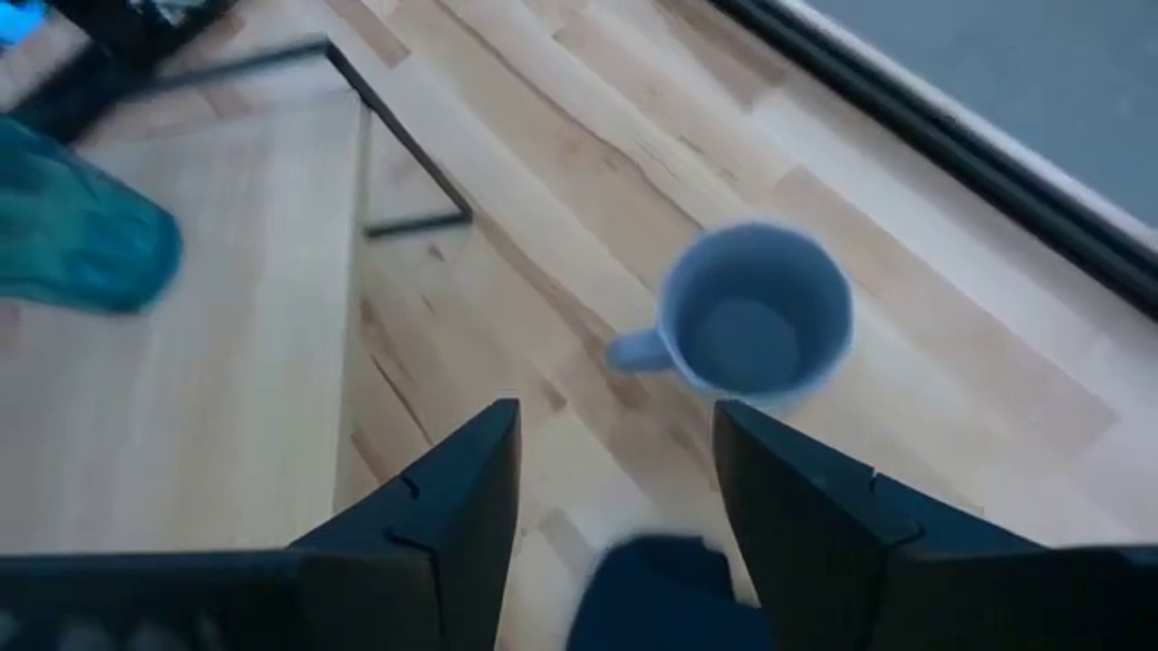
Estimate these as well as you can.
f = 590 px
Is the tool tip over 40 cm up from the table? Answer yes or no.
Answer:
no
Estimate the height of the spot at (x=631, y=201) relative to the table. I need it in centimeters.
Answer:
0.0 cm
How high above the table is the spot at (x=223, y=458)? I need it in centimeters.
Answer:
14.7 cm
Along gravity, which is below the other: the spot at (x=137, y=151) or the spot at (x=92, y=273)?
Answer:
the spot at (x=137, y=151)
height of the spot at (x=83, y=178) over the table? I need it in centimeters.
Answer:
19.3 cm
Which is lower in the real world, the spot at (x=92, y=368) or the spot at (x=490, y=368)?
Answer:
the spot at (x=490, y=368)
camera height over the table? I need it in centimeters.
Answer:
36.8 cm
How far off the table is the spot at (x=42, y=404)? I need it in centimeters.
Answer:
14.4 cm
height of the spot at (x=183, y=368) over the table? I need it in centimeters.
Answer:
14.7 cm
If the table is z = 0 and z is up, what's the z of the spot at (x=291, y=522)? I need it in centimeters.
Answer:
14.7 cm
